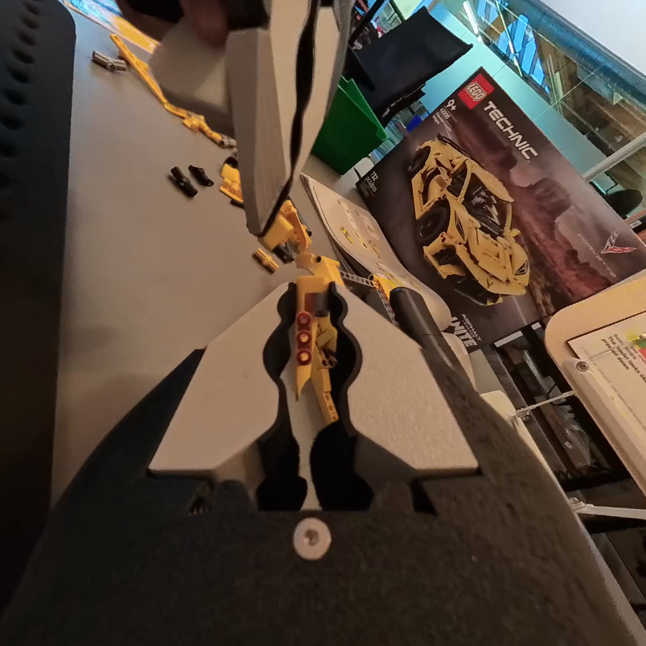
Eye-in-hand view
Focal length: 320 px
Operator: Need depth of the spot at pixel <192, 276> from the camera.
Robot: Approximately 21.5 cm
Operator: What distance separates the spot at pixel <195, 309> from the camera?
Robot: Approximately 20.3 cm
Operator: Is the spot at pixel <67, 547> less than 4 cm from the camera?
Robot: Nope
Operator: i need the depth for the spot at pixel <400, 116>
Robot: Approximately 438.1 cm
Operator: What's the range from the camera to the spot at pixel <301, 407>?
Robot: Approximately 22.3 cm
Operator: Does the spot at pixel <57, 484> fall at a range of less than 9 cm from the camera?
Robot: Nope
Operator: What is the true 3D distance from the spot at pixel <192, 276> to the spot at pixel <57, 484>?
Robot: Approximately 13.5 cm
Operator: How far does the spot at pixel <301, 407> sit from the spot at pixel <400, 116>?
Robot: Approximately 519.1 cm
